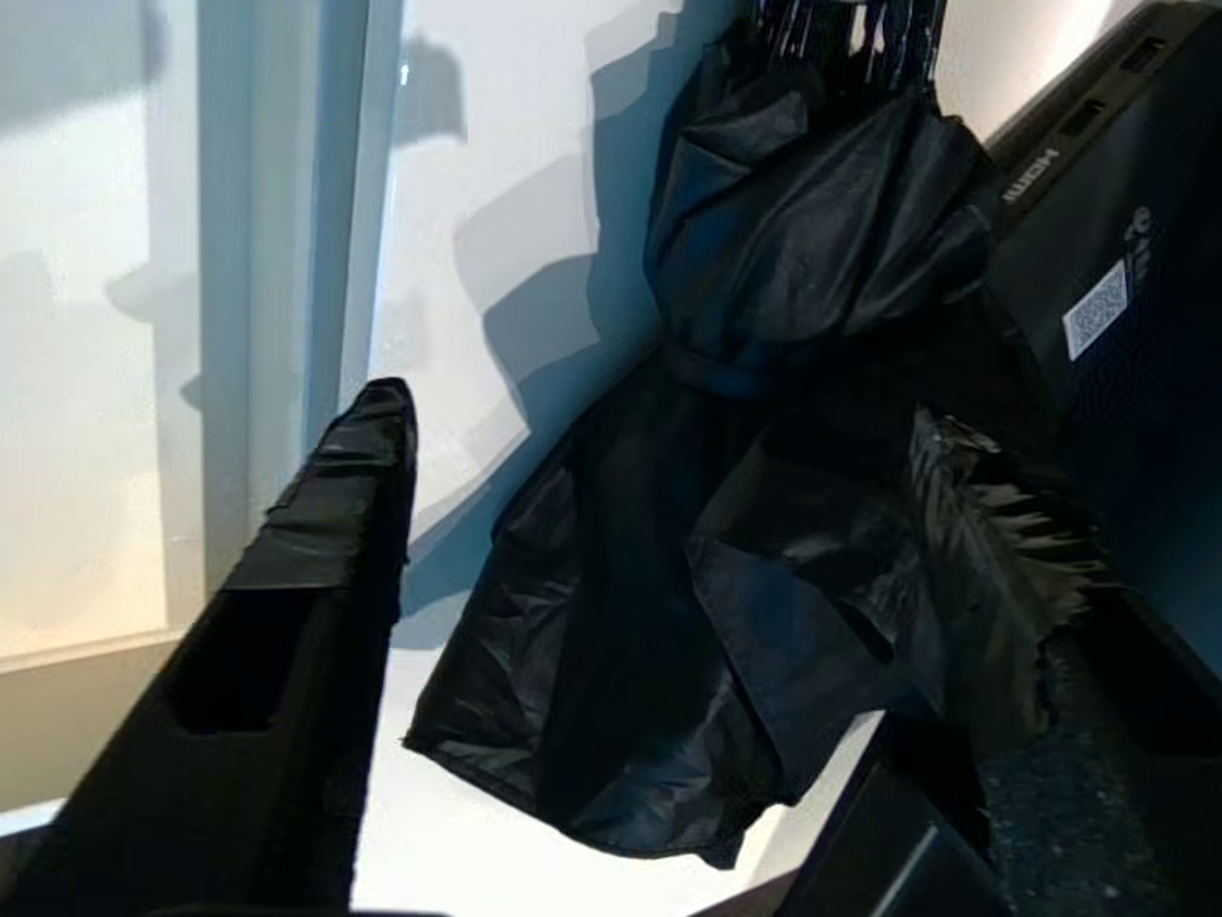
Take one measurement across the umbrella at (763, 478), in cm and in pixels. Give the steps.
Physical span ≈ 19.6 cm
Edge pixels: (605, 848), (932, 86)
Span in the image = √((932 - 605)² + (848 - 86)²) = 829 px
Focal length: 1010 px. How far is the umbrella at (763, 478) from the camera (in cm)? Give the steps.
Depth = focal length · physical span / span in the image = 1010 · 19.6 / 829 = 23.9 cm
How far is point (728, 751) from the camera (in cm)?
25.8
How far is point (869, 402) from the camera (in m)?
0.223
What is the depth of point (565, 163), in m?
0.231
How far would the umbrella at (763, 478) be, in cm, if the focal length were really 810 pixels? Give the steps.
Depth = focal length · physical span / span in the image = 810 · 19.6 / 829 = 19.2 cm
